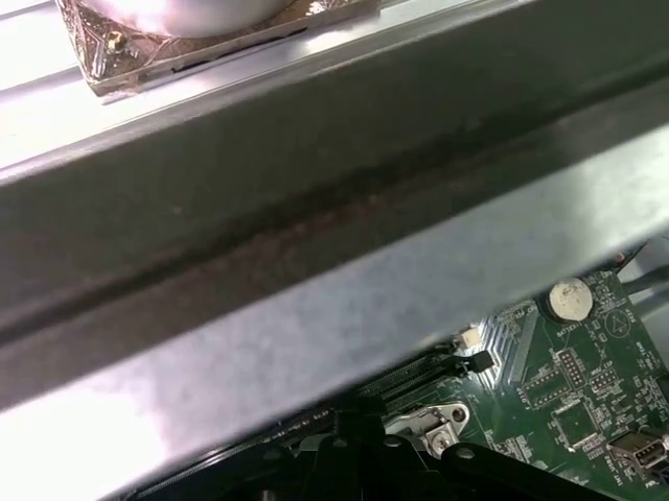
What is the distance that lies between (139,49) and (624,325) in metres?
0.267

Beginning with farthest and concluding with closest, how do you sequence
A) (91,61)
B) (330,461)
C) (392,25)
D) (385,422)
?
(392,25)
(91,61)
(385,422)
(330,461)

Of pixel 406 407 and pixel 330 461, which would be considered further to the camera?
pixel 406 407

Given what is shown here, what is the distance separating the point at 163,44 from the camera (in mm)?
207

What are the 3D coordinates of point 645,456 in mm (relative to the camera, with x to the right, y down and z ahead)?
(124, 80, 163)

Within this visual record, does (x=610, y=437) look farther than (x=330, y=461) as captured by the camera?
Yes

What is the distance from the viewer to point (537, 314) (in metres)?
0.183

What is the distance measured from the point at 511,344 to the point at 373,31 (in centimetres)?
18.0

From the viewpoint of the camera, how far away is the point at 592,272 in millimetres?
182

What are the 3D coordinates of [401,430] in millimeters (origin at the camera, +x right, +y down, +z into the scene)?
(27, 71, 167)

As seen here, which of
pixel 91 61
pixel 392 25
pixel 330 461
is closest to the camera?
pixel 330 461

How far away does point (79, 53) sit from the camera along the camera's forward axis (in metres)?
0.203

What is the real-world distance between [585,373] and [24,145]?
285mm

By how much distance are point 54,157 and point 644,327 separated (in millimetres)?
292

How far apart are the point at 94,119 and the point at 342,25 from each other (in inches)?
5.52

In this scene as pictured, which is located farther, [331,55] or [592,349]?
[331,55]

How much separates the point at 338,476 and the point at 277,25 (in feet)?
0.698

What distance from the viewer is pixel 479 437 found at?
0.563ft

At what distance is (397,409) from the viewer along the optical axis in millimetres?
169

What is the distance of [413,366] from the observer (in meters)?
0.173

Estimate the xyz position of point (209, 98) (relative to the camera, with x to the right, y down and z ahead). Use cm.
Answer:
(-6.5, -8.2, 21.5)

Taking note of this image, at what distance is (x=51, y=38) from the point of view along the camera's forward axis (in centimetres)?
21.2

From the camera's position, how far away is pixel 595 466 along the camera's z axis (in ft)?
0.570
